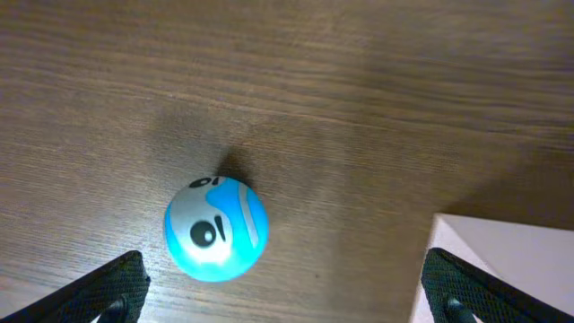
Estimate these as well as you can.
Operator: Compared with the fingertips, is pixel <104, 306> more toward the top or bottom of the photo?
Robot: bottom
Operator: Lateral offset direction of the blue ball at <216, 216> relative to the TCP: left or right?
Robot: left
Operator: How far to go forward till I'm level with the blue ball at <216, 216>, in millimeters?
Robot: approximately 50 mm
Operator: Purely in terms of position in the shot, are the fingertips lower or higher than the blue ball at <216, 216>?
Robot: lower
